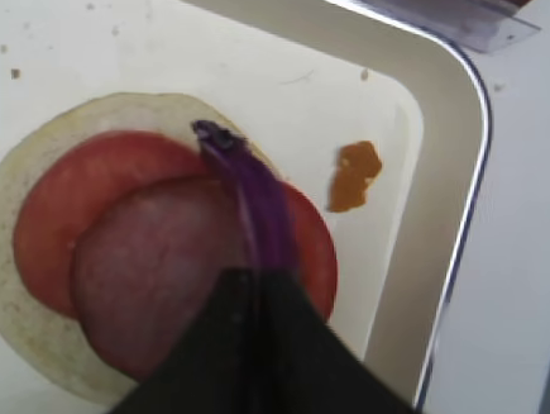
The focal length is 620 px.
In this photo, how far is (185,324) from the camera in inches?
6.56

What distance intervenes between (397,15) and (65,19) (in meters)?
0.106

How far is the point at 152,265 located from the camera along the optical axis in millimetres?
162

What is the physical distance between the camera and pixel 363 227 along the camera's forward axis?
210 millimetres

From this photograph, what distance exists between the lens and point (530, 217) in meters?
0.228

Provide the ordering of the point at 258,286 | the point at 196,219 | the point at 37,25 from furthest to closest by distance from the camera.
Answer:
the point at 37,25 > the point at 196,219 > the point at 258,286

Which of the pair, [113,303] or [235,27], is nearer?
[113,303]

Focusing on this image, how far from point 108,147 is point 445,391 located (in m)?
0.143

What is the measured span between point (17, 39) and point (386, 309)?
144 mm

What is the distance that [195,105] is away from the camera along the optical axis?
181 mm

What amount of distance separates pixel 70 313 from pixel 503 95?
0.163 metres

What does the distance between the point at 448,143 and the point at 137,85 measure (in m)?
0.102

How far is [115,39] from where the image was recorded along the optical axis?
0.188 m

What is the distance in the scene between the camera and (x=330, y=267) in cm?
18.1

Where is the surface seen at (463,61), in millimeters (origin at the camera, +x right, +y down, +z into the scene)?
(58, -45, 190)

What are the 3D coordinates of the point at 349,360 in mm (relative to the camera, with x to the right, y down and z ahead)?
(10, 21, 86)

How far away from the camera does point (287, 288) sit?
0.355ft

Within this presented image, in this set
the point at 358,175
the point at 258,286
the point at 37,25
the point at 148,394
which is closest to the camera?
the point at 148,394

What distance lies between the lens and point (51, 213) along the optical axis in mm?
165

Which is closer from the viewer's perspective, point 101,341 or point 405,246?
point 101,341

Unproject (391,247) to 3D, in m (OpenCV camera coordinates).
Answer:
(0.039, 0.014, 0.213)

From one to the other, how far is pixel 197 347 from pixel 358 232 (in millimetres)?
129
